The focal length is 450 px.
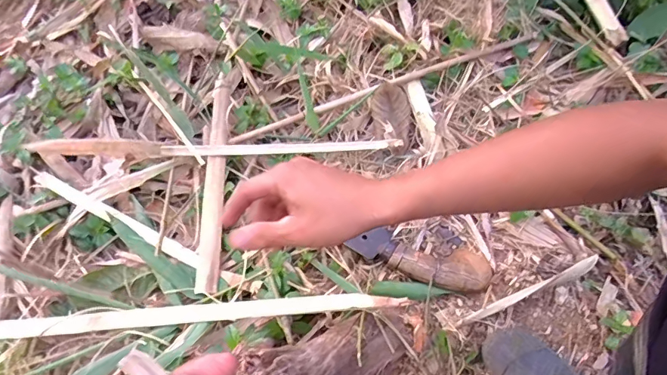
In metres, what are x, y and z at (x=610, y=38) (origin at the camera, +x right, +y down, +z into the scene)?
(0.547, -0.293, 0.856)

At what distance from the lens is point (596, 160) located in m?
0.315

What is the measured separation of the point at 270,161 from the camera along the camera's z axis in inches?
32.87

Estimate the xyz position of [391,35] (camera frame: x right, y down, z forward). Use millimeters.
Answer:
(118, -301, 898)

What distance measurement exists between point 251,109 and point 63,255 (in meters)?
0.414

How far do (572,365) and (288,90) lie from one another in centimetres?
72.2

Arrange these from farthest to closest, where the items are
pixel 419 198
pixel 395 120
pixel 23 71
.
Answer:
pixel 23 71 > pixel 395 120 > pixel 419 198

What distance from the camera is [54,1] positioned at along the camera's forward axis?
3.799 feet

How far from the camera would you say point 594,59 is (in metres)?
0.844

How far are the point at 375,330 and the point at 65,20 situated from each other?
0.984 metres

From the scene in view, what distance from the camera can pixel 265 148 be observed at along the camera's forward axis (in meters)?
0.822

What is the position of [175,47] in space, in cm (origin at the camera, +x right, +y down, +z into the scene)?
(-33.0, -29.4, 98.9)

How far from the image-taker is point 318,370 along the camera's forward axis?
0.484m

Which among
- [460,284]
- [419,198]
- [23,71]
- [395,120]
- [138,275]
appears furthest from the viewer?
[23,71]

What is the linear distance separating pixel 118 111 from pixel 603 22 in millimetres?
1006

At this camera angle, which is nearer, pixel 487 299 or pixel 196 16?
pixel 487 299

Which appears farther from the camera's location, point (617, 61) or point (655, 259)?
point (617, 61)

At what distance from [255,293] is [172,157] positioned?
29.8 centimetres

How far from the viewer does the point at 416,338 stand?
0.628 metres

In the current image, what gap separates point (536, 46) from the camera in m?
0.873

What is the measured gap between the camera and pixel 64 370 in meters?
0.712

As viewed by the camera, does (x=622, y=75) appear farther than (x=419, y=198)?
Yes

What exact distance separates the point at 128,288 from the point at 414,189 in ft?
1.794
